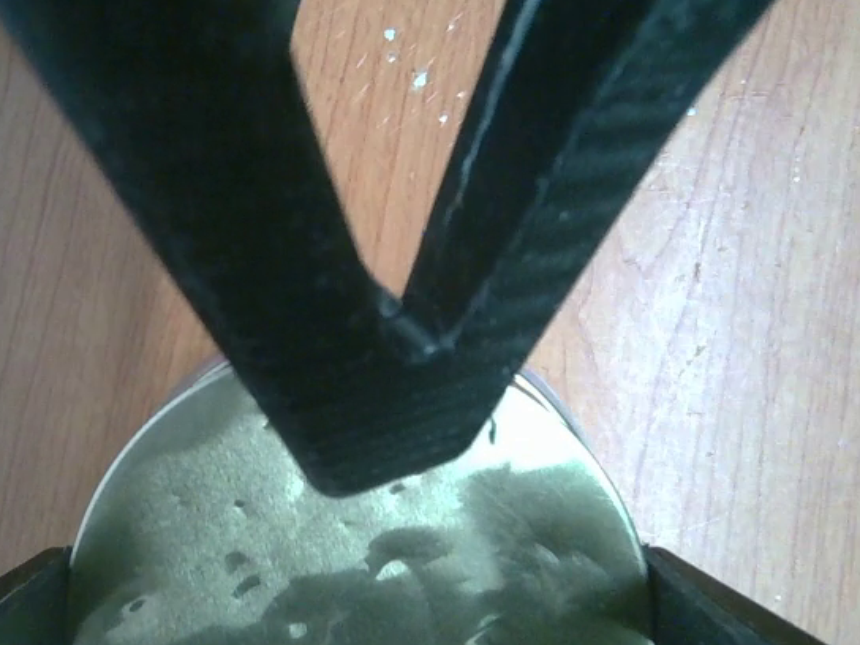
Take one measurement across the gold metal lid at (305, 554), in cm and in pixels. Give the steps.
Real size ≈ 7.7 cm
Edges: (73, 554), (641, 554)
Size in the image = 641 − 73 = 568 px
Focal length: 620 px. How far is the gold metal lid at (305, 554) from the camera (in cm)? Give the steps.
Depth = focal length × real size / size in the image = 620 × 7.7 / 568 = 8.4 cm
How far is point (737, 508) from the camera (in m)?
0.157
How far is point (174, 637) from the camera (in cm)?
8.4
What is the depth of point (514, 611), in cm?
8.1
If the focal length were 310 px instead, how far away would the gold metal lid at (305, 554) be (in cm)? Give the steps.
Depth = focal length × real size / size in the image = 310 × 7.7 / 568 = 4.2 cm
